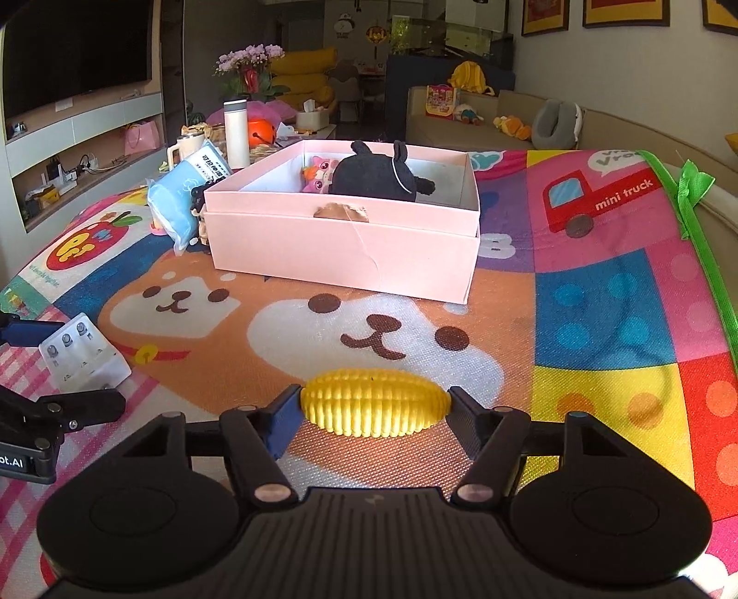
estimated depth of the black plush at x=374, y=178:
28.7 cm
closest between the yellow ribbed toy at x=375, y=408 and the small pink toy at x=318, y=175:
the yellow ribbed toy
additional distance the point at x=190, y=42 beyond the point at x=417, y=481:
219.7 cm
the point at x=154, y=210 vs the point at x=577, y=325 farther:
the point at x=154, y=210
the point at x=121, y=295 camera depth:
23.2 cm
the point at x=511, y=77 distance to camera:
211.4 cm
camera-to-point at x=492, y=168 distance:
42.9 cm
